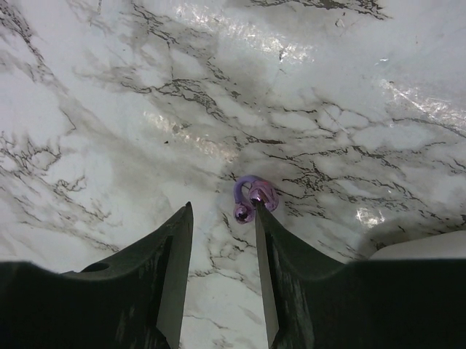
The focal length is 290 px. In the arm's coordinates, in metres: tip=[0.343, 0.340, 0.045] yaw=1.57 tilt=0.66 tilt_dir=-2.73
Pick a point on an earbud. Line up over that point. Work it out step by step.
Earbud: at (263, 192)
Where the gripper would land: (237, 197)
Offset right in the image: about 0.017 m
Offset up in the image: about 0.007 m
Image right, in the arm's axes = (cos(yaw), sin(yaw)) = (cos(1.57), sin(1.57)) = (0.001, 1.000)
Image up, in the arm's axes = (-sin(yaw), cos(yaw)) = (-1.000, 0.001)
Move = offset right * image right + offset up * image up = 0.017 * (0.001, 1.000) + 0.007 * (-1.000, 0.001) = (-0.007, 0.017) m
Target = tip + move = (0.343, 0.340) + (-0.007, 0.017) = (0.336, 0.357) m
Length of the move = sqrt((-0.007)^2 + 0.017^2) = 0.018 m
Lined up already (within 0.02 m)? 0.018 < 0.02, so yes
